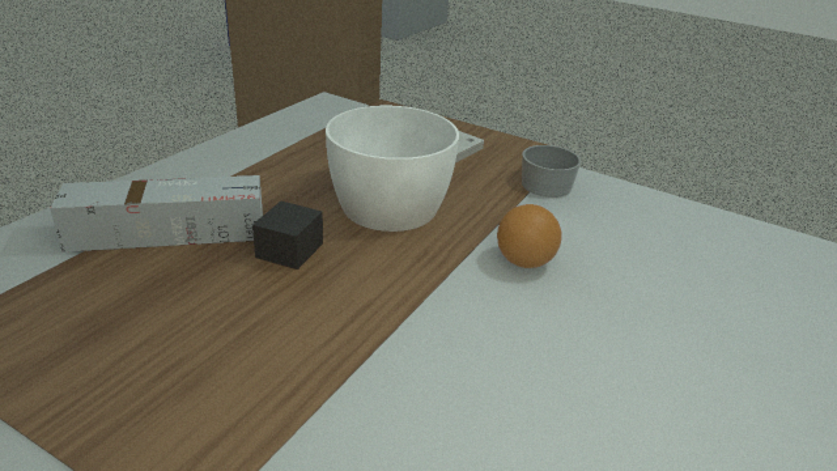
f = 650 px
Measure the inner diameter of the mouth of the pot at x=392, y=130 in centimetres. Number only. 12.1
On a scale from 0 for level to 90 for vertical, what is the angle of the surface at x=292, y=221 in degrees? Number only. 0
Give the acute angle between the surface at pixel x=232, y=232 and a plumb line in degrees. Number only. 0
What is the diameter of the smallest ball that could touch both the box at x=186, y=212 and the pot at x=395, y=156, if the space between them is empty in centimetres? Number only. 6.5
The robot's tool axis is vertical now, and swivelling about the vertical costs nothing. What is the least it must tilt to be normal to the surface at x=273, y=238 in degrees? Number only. 89
